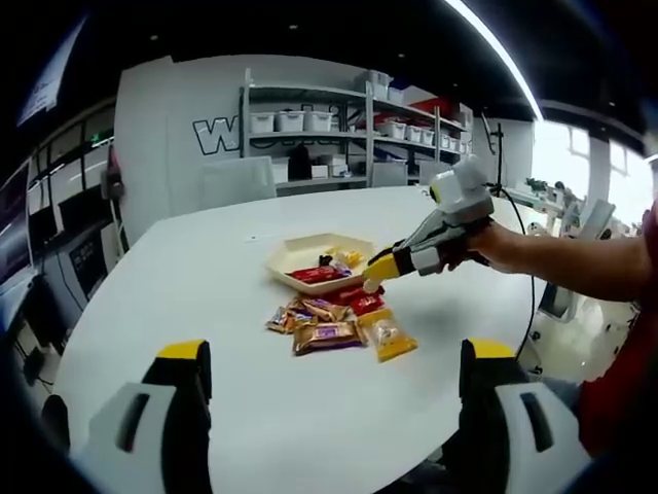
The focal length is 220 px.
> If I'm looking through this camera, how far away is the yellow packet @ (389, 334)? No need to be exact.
240 mm.
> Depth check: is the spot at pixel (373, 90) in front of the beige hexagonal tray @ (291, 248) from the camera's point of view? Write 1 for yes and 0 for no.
0
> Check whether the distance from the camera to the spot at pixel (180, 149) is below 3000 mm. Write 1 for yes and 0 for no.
1
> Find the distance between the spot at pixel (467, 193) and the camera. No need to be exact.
209 mm.
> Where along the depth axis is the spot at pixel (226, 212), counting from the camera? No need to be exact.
924 mm.
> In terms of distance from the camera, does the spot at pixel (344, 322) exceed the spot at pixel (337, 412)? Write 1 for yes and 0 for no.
1
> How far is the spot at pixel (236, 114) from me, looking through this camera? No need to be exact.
2089 mm.
